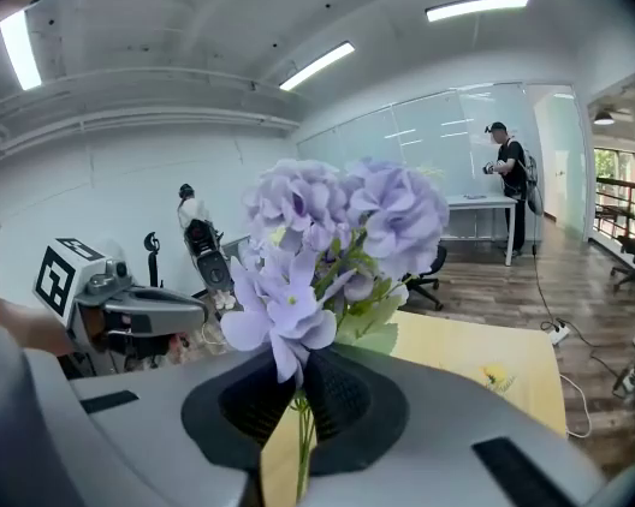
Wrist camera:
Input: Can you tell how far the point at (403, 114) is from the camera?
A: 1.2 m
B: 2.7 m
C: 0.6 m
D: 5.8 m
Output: B
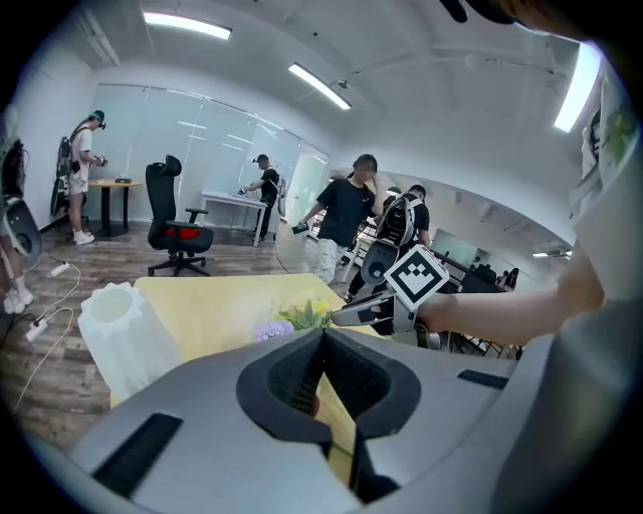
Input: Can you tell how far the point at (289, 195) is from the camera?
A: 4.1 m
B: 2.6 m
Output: A
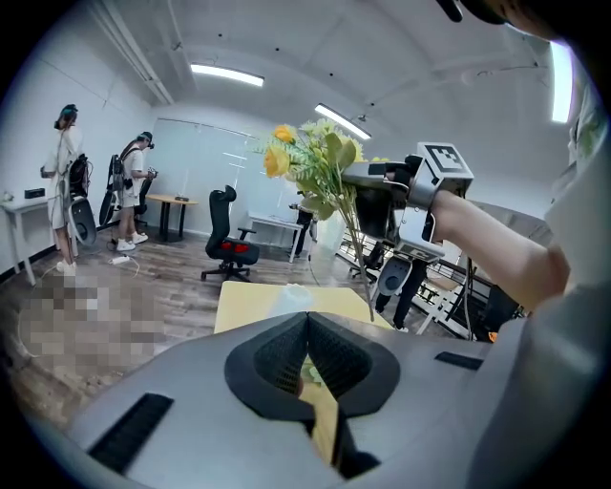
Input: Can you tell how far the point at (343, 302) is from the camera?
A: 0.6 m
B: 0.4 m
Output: A
